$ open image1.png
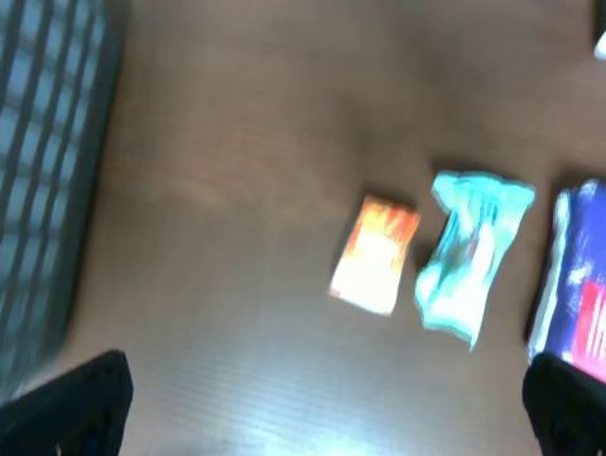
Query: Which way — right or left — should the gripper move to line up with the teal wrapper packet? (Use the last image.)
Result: right
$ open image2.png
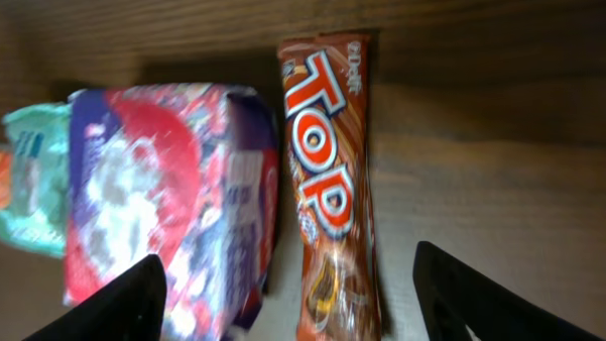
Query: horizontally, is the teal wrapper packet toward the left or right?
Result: left
